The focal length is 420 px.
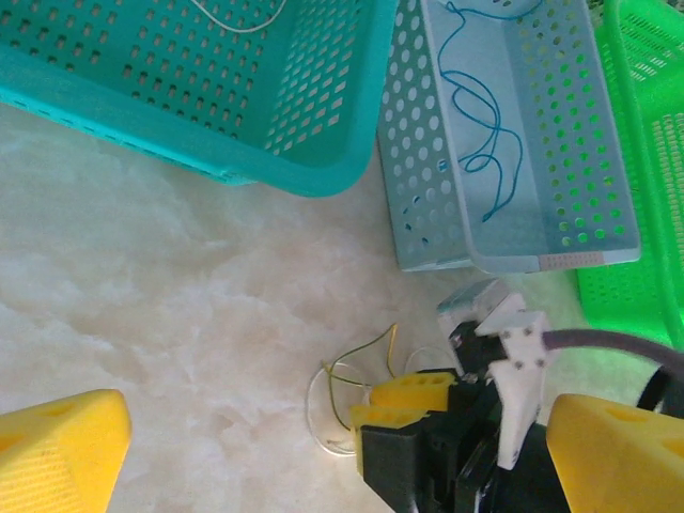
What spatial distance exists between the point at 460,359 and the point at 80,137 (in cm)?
23.9

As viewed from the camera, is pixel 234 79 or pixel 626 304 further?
pixel 626 304

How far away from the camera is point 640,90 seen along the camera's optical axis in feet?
1.771

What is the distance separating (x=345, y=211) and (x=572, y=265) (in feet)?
0.551

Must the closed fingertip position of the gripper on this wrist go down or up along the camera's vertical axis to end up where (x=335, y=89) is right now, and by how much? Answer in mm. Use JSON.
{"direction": "up", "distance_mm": 125}

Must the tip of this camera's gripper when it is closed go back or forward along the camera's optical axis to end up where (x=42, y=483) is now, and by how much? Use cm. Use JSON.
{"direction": "back", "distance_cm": 2.5}

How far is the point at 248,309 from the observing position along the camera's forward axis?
267mm

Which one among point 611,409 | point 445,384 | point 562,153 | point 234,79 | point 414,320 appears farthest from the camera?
point 562,153

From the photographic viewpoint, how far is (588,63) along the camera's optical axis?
38.1 cm

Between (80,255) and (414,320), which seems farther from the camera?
(414,320)

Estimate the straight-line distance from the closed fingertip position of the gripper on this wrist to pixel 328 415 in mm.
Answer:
198

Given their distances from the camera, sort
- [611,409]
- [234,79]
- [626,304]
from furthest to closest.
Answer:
[626,304] > [234,79] > [611,409]

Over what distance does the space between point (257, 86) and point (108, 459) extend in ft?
0.858

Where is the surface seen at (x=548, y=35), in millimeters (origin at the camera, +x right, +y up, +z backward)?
(212, 223, -413)

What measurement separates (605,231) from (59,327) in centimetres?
42.0

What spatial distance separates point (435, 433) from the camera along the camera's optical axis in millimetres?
206

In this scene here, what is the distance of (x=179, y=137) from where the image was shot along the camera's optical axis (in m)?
0.160

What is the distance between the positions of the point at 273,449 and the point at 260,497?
27 millimetres

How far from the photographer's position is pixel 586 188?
38.6 cm

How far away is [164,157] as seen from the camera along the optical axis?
24.7 centimetres

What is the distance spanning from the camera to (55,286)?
220 millimetres

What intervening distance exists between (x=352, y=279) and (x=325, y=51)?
15.1cm

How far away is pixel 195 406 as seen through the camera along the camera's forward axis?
0.792 ft

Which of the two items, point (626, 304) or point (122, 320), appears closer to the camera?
point (122, 320)

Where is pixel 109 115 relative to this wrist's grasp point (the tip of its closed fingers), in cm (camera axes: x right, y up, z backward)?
(-8.2, 8.6, -5.7)

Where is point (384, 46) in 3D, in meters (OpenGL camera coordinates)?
(0.026, 0.112, -0.219)

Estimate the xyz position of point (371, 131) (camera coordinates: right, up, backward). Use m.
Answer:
(0.018, 0.062, -0.204)
